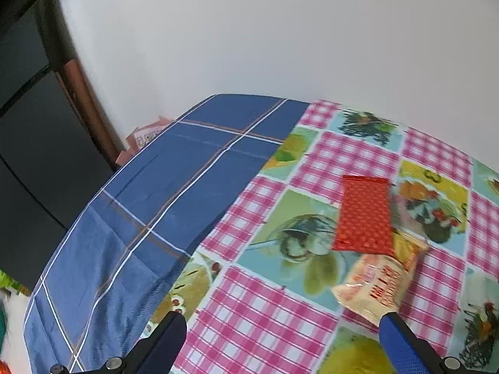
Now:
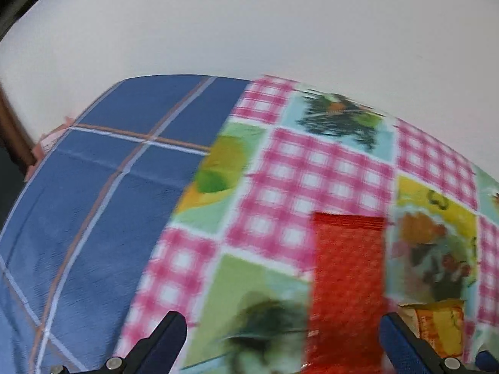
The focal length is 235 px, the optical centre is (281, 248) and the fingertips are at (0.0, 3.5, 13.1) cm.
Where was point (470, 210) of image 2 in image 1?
[462, 186]
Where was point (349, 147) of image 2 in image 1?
[370, 143]
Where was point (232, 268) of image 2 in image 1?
[291, 196]
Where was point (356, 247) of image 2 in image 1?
[368, 194]
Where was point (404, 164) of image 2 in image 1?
[408, 153]
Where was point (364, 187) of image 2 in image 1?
[377, 165]
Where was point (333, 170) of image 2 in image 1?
[357, 155]
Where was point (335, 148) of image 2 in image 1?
[361, 143]
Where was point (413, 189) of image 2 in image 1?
[412, 168]
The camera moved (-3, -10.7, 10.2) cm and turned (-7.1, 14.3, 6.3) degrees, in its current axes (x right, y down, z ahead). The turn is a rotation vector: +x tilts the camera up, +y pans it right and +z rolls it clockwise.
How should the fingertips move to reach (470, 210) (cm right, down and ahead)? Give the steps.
In image 1: (462, 186)
Lens distortion: large, but it has little effect on this depth
With the camera's turn undone = (462, 186) rotated by (7.1, -14.3, -6.3) degrees = (379, 150)
Parallax in x = 379 - 470 = -91 px
Pixels from centre = 379 - 281 = 98 px
Depth = (focal length * move right - pixels from centre * move ahead) / parallax = (235 * (-3) - 98 * 10.2) / (-91) = (-705 - 999.6) / (-91) = -1704.6 / (-91) = 18.7 cm
Right of the camera ≈ 20.2 cm
Down from the camera ≈ -4.0 cm
Offset = (right, down, depth) - fingertips = (20.2, -4.0, 18.7) - (0.0, 3.5, 13.1) = (20.2, -7.5, 5.6) cm
Between the fingers? no
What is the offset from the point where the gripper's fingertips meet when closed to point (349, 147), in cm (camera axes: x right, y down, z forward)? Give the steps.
In image 1: (370, 143)
Lens distortion: too large to triangulate
Estimated depth ≈ 20.0 cm
Right of the camera ≈ 6.4 cm
Down from the camera ≈ -9.5 cm
Offset = (right, down, depth) - fingertips = (6.4, -9.5, 20.0) - (0.0, 3.5, 13.1) = (6.4, -13.0, 6.9) cm
Between the fingers? no
